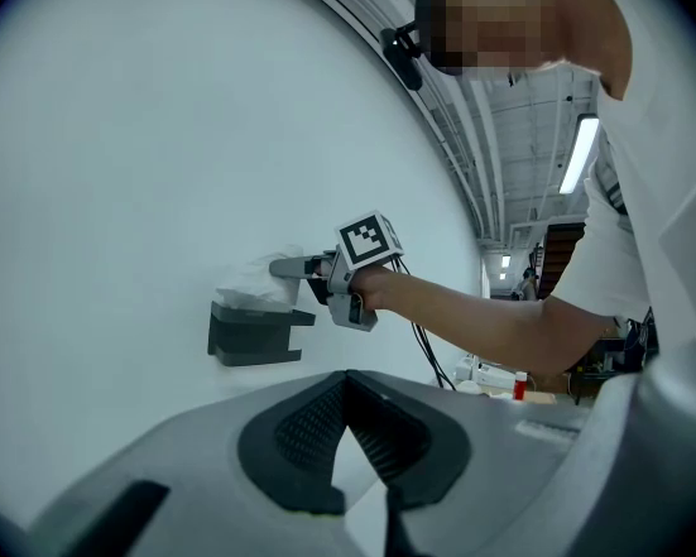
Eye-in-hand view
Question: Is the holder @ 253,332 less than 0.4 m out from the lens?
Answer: yep

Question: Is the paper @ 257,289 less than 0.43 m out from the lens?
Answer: yep

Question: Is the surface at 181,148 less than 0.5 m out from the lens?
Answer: yep

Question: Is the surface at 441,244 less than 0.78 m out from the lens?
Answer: nope

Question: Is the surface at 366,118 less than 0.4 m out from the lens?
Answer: nope

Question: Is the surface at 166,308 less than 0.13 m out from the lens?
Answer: nope

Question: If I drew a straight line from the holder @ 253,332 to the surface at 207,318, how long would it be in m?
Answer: approximately 0.085 m

